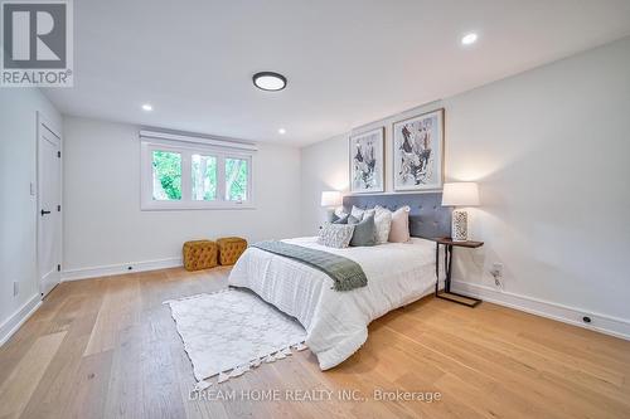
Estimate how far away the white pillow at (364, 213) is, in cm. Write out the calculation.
Edge pixels: (351, 209), (374, 213)
Physical size ≈ 33.7 cm
Apparent size = √((374 - 351)² + (213 - 209)²) = 23 px
Focal length ≈ 250 px
Distance = focal length · physical size / apparent size = 250 · 33.7 / 23 = 366.3 cm
